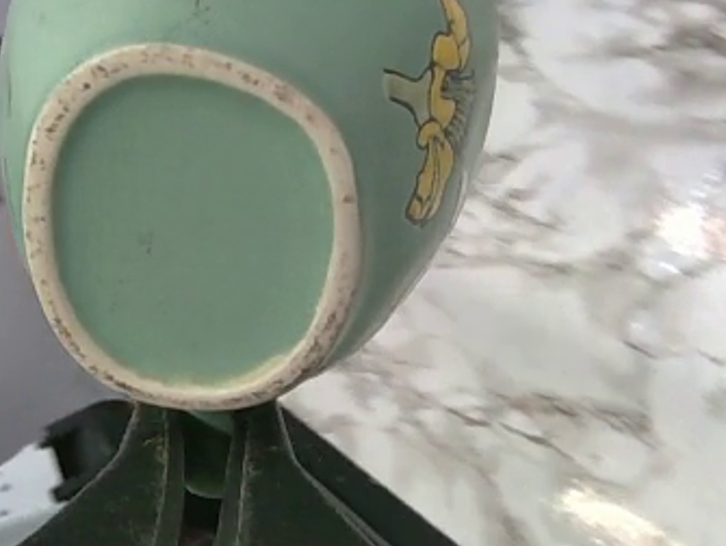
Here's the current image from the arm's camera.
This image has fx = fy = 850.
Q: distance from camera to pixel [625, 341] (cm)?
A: 46.0 cm.
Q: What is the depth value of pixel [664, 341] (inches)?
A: 17.6 in.
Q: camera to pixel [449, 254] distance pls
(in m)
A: 0.559 m.
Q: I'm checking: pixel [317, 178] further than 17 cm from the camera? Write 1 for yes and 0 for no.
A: 0
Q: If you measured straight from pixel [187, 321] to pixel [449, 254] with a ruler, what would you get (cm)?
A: 46.1 cm.
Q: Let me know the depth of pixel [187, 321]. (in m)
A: 0.104 m.
